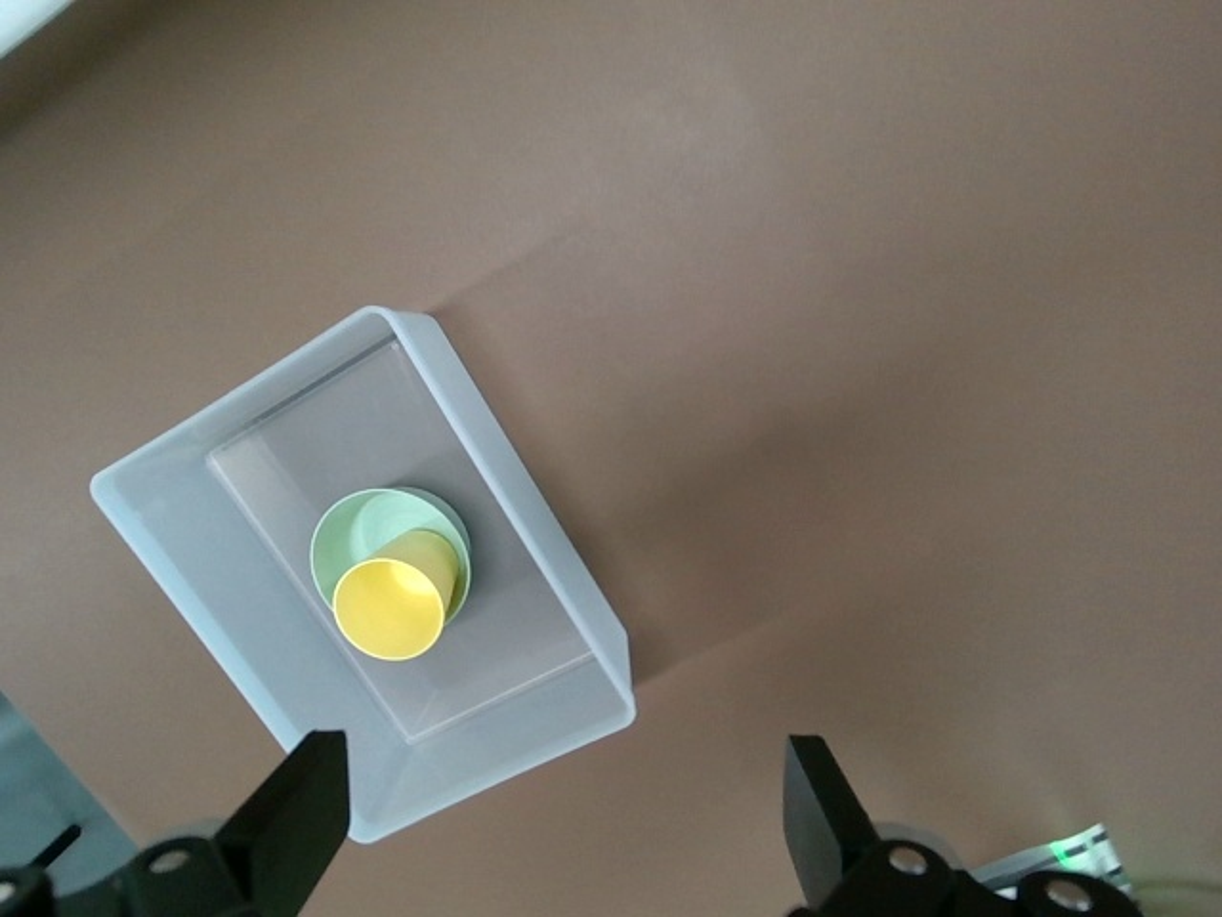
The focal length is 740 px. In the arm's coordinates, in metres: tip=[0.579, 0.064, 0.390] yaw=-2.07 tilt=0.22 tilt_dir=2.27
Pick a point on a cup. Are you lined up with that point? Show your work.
Cup: at (398, 604)
Spot straight below the gripper: (645, 394)
Offset right in the picture ≈ -0.172 m
Offset up in the picture ≈ -0.132 m
Picture right, in the arm's axes = (cos(yaw), sin(yaw)) = (cos(-2.07), sin(-2.07)) = (-0.479, -0.878)
Picture up, in the arm's axes = (-sin(yaw), cos(yaw)) = (0.878, -0.479)
Move = offset right × picture right + offset up × picture up = -0.172 × (-0.479, -0.878) + (-0.132) × (0.878, -0.479) = (-0.034, 0.214) m
Target = tip + move = (0.579, 0.064) + (-0.034, 0.214) = (0.545, 0.278) m
Distance to move = √((-0.034)² + 0.214²) = 0.217 m
Lined up (within 0.02 m)? 0.217 ≥ 0.02, so no
